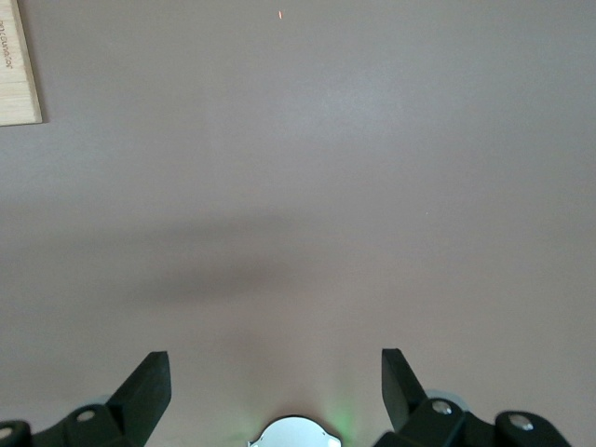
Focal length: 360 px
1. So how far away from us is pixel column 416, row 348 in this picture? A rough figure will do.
~27 inches
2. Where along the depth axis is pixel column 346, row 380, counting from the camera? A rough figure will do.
~28 inches
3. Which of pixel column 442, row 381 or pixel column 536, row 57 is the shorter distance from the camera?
pixel column 536, row 57
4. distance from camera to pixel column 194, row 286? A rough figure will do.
~26 inches
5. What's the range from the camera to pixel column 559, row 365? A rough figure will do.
~27 inches
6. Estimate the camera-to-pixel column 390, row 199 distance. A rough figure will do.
~25 inches
